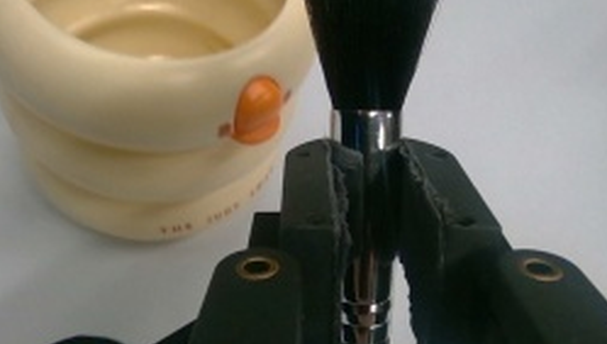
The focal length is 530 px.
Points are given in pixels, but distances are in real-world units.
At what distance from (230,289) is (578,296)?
1.68 inches

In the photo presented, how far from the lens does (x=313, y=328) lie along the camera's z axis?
7.5 centimetres

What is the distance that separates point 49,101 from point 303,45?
72 mm

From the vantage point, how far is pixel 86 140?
15.0 centimetres

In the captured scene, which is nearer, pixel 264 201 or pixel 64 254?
pixel 64 254

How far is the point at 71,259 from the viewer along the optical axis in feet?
0.673

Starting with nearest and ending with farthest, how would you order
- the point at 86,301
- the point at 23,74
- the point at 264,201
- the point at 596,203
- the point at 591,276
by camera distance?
the point at 23,74 < the point at 86,301 < the point at 264,201 < the point at 591,276 < the point at 596,203

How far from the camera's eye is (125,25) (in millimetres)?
221

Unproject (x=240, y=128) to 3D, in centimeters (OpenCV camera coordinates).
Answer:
(-1.8, -1.2, 15.0)

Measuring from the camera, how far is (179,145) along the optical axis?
14.9cm

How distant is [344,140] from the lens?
0.087 metres

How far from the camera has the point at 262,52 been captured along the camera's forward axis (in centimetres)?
14.7

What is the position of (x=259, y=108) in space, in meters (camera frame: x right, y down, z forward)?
(-0.012, -0.018, 0.147)

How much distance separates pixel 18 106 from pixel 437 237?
0.449 feet

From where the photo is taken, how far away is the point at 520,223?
0.266 metres

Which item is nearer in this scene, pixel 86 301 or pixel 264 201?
pixel 86 301

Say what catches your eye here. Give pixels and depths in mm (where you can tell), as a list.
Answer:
- brush (371,42): 79 mm
- cup (137,54)

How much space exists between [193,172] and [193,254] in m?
0.061
